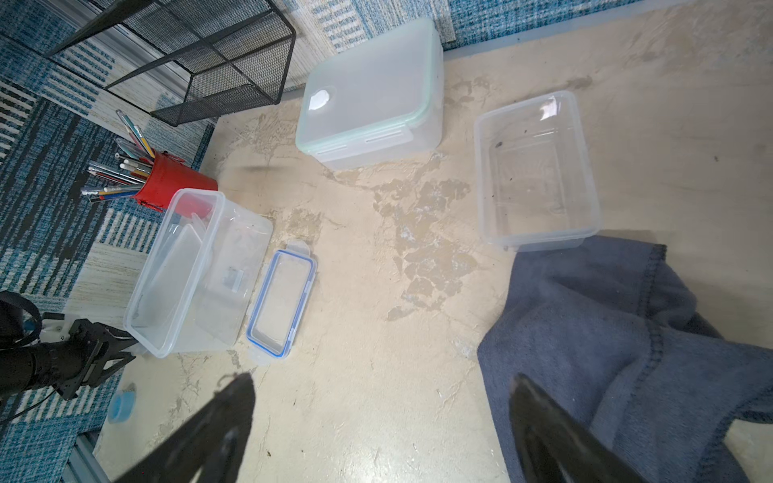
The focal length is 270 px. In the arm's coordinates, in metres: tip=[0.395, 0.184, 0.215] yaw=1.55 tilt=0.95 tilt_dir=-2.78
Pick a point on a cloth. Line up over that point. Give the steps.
Cloth: at (606, 335)
Going straight down, the gripper lands at: (480, 373)
Gap right in the image: about 0.090 m
Gap up in the image: about 0.025 m
Image right, in the arm's axes = (cos(yaw), sin(yaw)) = (cos(1.55), sin(1.55)) = (0.021, 1.000)
Image up, in the arm's axes = (-sin(yaw), cos(yaw)) = (-1.000, 0.021)
Move = gap right * image right + gap up * image up = 0.090 * (0.021, 1.000) + 0.025 * (-1.000, 0.021) = (-0.023, 0.091) m
Target = tip + move = (0.395, 0.184) + (-0.023, 0.091) = (0.372, 0.275) m
Length of the move = sqrt((-0.023)^2 + 0.091^2) = 0.094 m
Lined up before moving (within 0.02 m)? 0.094 >= 0.02, so no
